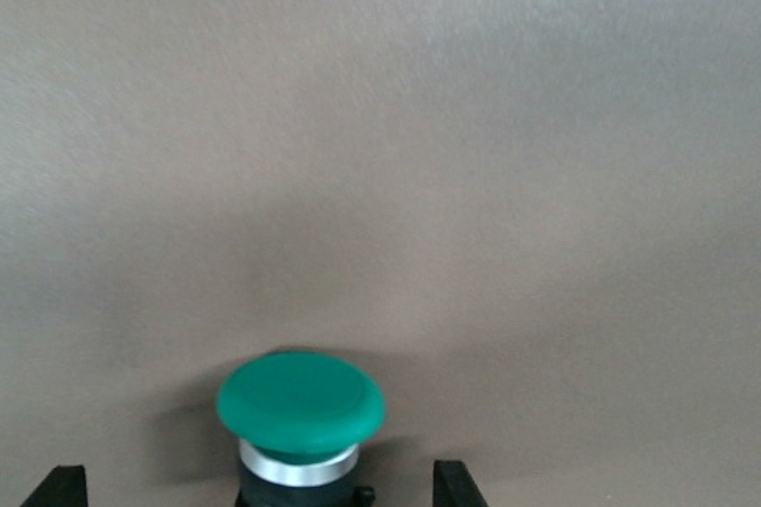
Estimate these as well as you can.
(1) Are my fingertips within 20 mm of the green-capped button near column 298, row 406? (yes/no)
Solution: no
